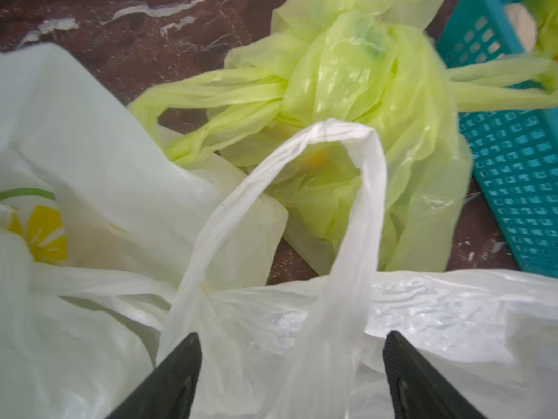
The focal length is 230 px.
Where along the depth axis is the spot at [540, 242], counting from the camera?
The depth is 8.2 in.
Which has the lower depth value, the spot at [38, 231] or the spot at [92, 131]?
The spot at [92, 131].
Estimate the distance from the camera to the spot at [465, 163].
I'd estimate 4.3 in.
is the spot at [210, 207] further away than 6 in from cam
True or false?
false
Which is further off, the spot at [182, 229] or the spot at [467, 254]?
The spot at [467, 254] sits farther back.
